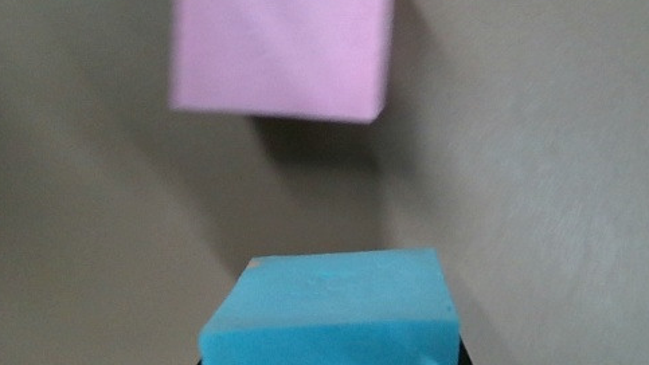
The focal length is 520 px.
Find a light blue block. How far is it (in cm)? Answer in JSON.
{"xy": [332, 349], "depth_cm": 12.3}
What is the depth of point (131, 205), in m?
0.232
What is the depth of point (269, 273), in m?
0.163
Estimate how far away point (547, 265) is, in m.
0.222
